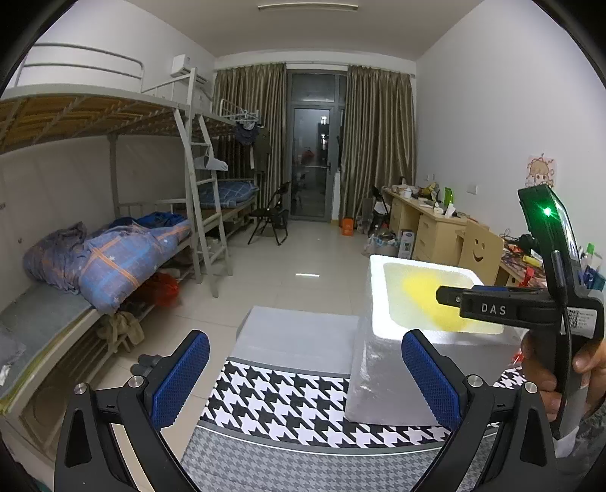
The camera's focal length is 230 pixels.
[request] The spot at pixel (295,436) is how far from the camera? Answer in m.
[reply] 0.23
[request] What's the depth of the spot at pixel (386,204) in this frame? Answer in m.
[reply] 2.99
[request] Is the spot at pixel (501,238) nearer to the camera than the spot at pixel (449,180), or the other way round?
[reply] spot at pixel (501,238)
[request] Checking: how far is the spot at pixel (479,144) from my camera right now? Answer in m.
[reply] 1.52
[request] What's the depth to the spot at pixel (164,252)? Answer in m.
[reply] 1.29
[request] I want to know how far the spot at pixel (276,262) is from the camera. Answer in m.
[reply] 2.43
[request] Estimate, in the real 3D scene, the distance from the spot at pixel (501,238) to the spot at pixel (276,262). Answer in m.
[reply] 2.04
